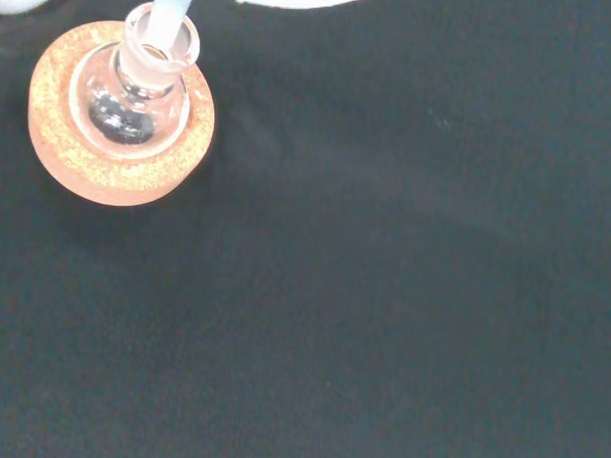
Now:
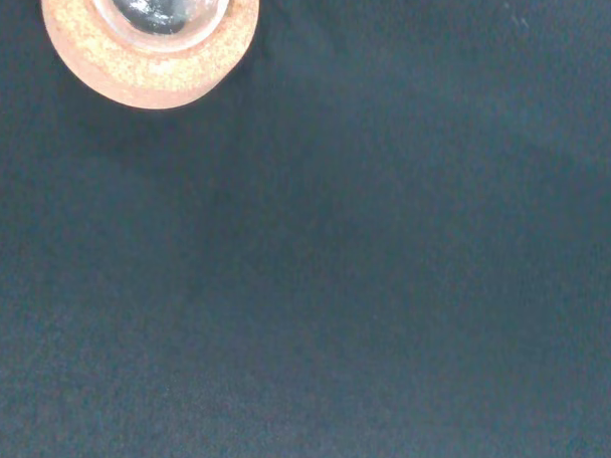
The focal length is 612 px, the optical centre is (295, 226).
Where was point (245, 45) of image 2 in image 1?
[203, 151]
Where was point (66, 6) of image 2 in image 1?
[50, 124]
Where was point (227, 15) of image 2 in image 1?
[187, 127]
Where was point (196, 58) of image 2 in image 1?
[161, 163]
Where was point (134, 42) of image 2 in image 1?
[107, 151]
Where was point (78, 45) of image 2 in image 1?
[60, 156]
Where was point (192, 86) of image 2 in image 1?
[158, 186]
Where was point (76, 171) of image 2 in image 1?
[56, 261]
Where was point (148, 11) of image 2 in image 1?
[120, 126]
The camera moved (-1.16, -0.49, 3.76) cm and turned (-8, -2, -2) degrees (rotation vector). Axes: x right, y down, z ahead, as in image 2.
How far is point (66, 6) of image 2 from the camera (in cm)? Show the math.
Match in image 1: (50, 124)
Lens distortion: small
With the camera's turn undone = (50, 124) rotated by (8, 2, 2) degrees = (72, 27)
Parallax in y = 27 - 6 = 21 px
Pixels from centre = 27 - 226 = -199 px
Depth = (focal length * move down - pixels from centre * move ahead) / parallax = (612 * (-0.49) - (-199) * 3.76) / 21 = (-299.88 - (-748.24)) / 21 = 448.36 / 21 = 21.4 cm
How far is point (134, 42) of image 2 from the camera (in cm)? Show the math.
Match in image 1: (107, 151)
Lens distortion: small
With the camera's turn undone = (107, 151) rotated by (8, 2, 2) degrees = (130, 57)
Parallax in y = 57 - 42 = 15 px
Pixels from centre = 57 - 226 = -169 px
Depth = (focal length * move down - pixels from centre * move ahead) / parallax = (612 * (-0.49) - (-169) * 3.76) / 15 = (-299.88 - (-635.44)) / 15 = 335.56 / 15 = 22.4 cm
